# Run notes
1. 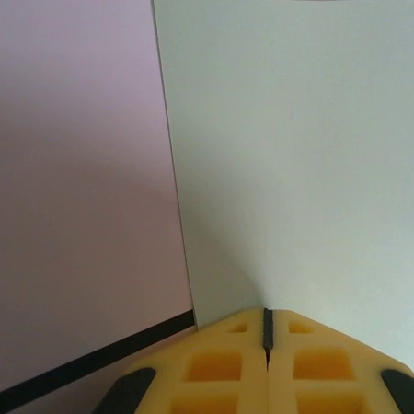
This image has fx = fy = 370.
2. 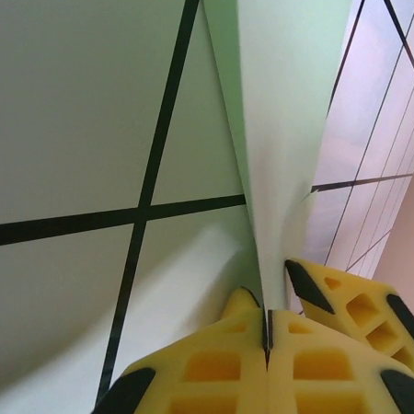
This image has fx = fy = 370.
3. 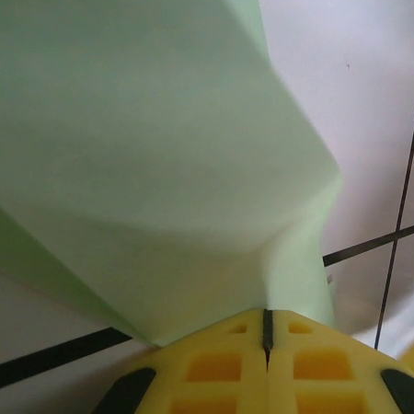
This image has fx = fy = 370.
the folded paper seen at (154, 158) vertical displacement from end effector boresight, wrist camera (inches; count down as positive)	-2
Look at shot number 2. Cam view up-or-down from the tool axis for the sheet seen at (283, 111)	up
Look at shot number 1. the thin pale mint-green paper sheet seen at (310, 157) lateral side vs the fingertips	right
